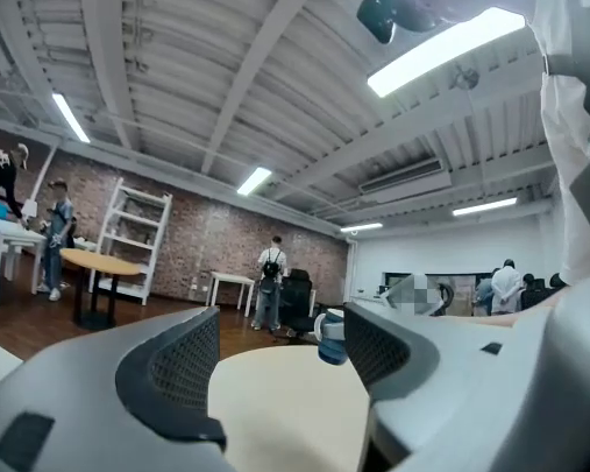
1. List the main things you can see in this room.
tables, shelf, people, office chair, ceiling lights
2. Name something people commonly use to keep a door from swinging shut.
a doorstop
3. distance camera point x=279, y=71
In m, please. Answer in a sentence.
The camera is 1.39 m from point x=279, y=71.
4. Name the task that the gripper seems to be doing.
reaching for a blue container
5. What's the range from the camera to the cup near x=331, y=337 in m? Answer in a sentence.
I'd say 0.28 m.
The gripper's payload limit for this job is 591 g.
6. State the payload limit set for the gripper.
The payload limit is 591 g.
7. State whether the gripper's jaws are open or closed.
The gripper's jaws are open.
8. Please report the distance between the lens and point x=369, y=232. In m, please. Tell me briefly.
Somewhere near 5.75 m.
